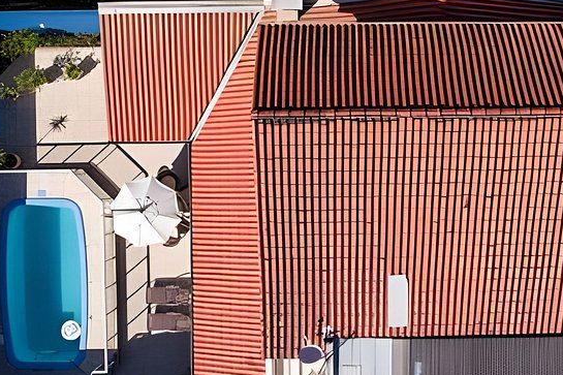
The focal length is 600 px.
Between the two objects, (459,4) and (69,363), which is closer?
(459,4)

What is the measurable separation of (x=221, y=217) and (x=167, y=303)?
3.92 meters

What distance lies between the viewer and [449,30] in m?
14.0

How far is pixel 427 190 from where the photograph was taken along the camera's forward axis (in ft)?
42.3

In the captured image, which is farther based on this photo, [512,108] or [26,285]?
[26,285]

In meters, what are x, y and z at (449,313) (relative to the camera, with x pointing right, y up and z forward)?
(3.93, -2.94, 13.77)

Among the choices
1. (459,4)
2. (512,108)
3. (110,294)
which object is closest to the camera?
(512,108)

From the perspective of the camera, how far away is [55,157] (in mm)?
19054

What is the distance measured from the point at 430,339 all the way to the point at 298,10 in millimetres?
8720

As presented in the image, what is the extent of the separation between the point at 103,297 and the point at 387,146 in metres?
10.4

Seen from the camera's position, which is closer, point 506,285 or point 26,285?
point 506,285

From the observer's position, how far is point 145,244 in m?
17.2

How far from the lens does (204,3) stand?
16703 mm

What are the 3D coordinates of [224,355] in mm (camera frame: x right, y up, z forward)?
(-1538, -4578, 16318)

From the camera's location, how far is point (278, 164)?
41.7ft

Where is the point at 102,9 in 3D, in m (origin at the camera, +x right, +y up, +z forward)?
(-4.79, 4.78, 16.66)

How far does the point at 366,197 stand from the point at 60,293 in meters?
11.0

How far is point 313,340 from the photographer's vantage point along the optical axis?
46.1 feet

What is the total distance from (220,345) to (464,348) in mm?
6476

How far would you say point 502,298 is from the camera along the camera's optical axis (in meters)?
13.7

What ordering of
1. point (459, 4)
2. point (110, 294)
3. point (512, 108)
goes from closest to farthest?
1. point (512, 108)
2. point (459, 4)
3. point (110, 294)

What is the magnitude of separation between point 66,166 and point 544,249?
13986 millimetres

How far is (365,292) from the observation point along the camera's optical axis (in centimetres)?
1369
